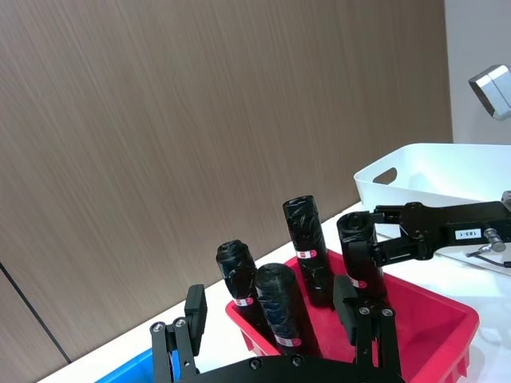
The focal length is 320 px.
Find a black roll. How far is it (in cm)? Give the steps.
Position in the image: (279, 312)
Endpoints: (266, 319), (306, 305)
Apparent span = sqrt((306 - 266)**2 + (319 - 305)**2) = 42 px
Actual span ~ 4.2 cm
Distance from the camera = focal length * actual span / apparent span = 320 * 4.2 / 42 = 32.0 cm
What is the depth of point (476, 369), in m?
0.33
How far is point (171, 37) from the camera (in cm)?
49.7
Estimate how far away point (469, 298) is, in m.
0.41
